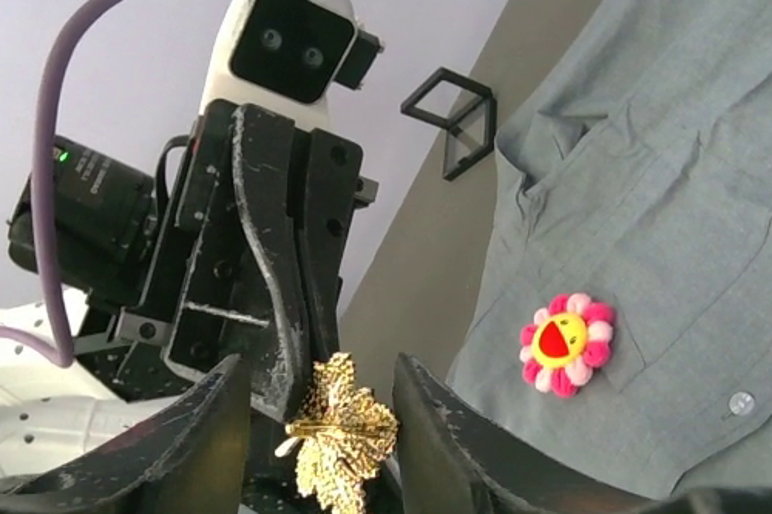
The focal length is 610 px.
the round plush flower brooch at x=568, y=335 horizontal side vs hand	Right
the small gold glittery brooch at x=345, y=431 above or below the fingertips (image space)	Below
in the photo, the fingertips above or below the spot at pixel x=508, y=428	Above
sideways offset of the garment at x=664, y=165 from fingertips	8.6 inches to the right
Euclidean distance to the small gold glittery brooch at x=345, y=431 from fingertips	0.7 inches
